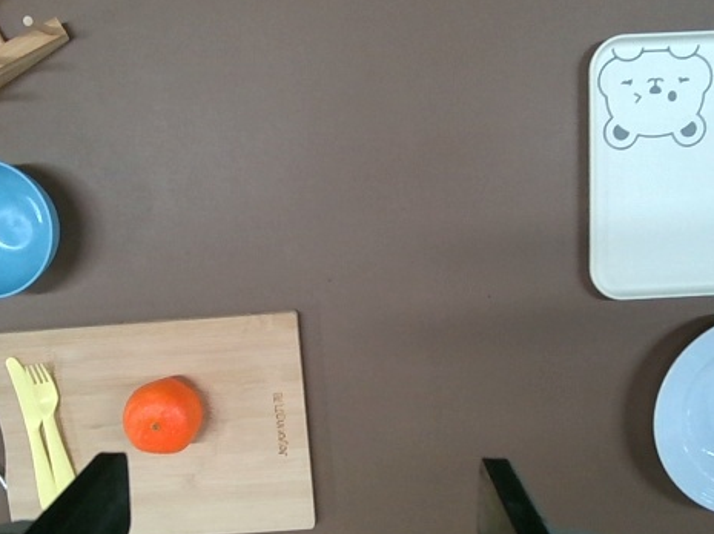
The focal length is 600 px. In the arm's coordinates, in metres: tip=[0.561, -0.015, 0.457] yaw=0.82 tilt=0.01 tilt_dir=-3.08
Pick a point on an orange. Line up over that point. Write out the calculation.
Orange: pixel (165, 408)
Where the gripper would land: (337, 290)
Gap right in the image ≈ -0.166 m
Gap up in the image ≈ -0.105 m
Image right, in the arm's axes = (cos(yaw), sin(yaw)) = (cos(0.82), sin(0.82)) = (0.682, 0.731)
Image up, in the arm's axes = (-sin(yaw), cos(yaw)) = (-0.731, 0.682)
Move = gap right · image right + gap up · image up = -0.166 · (0.682, 0.731) + (-0.105) · (-0.731, 0.682) = (-0.036, -0.193) m
Goal = tip + move = (0.561, -0.015) + (-0.036, -0.193) = (0.525, -0.208) m
Length of the move = √((-0.036)² + (-0.193)²) = 0.196 m
Lined up before the move (within 0.02 m)? 0.196 ≥ 0.02, so no
